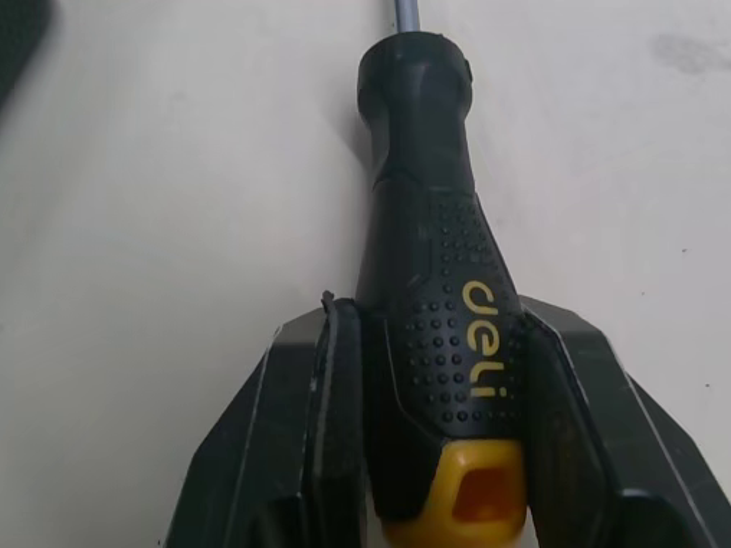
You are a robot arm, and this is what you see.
How much distance separates the camera from point [338, 140]? Give it in cm. Just the number. Answer: 11.6
How far back from the lens is point [609, 102]? Give it in cm. Just the number. Answer: 11.8
Which one is less deep in the scene, point [546, 6] or point [492, 498]? Answer: point [492, 498]
Based on this photo, what's the distance between point [489, 407] and point [546, 6]? Give it in cm. Just the number. Answer: 9.6
